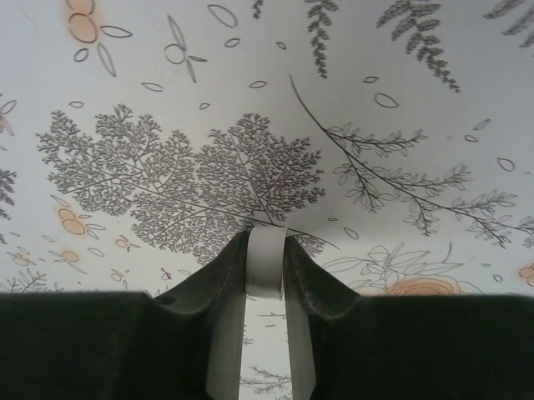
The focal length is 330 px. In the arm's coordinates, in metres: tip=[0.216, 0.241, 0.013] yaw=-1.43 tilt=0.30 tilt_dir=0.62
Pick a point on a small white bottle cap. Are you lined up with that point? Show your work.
Small white bottle cap: pixel (267, 262)
Where the gripper would land: (264, 240)
Error right in the picture ≈ 0.003 m
Error up in the picture ≈ 0.001 m
Picture right, in the arm's axes = (cos(yaw), sin(yaw)) = (cos(-1.43), sin(-1.43)) = (0.140, -0.990)
Picture up, in the arm's axes = (-sin(yaw), cos(yaw)) = (0.990, 0.140)
Move = error right · picture right + error up · picture up = 0.003 · (0.140, -0.990) + 0.001 · (0.990, 0.140) = (0.001, -0.003) m
Goal = tip + move = (0.216, 0.241) + (0.001, -0.003) = (0.217, 0.238) m
Distance to move = √(0.001² + (-0.003)²) = 0.003 m
Lined up (within 0.02 m)? 0.003 < 0.02, so yes
